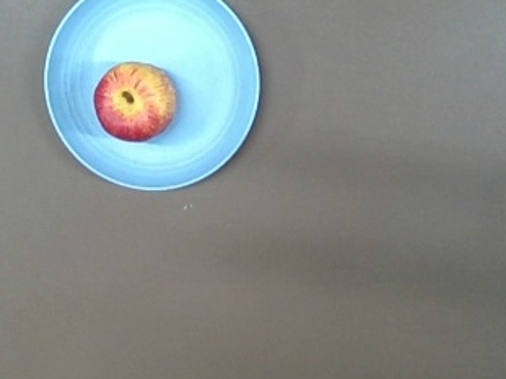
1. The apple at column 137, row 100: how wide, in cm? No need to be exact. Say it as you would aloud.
seven centimetres
